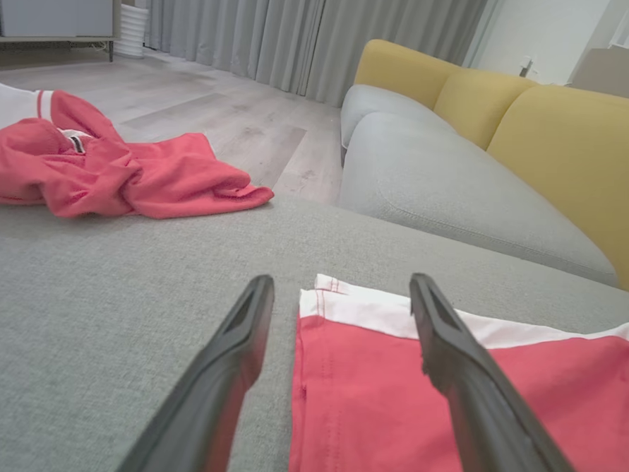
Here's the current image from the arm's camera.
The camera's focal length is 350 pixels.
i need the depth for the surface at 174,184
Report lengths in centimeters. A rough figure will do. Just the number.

34

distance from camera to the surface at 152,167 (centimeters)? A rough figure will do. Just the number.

33

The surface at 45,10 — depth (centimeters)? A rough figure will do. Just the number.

188

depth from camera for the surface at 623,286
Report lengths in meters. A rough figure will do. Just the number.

0.68

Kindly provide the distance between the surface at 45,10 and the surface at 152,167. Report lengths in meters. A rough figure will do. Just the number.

2.28

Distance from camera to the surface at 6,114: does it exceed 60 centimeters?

no

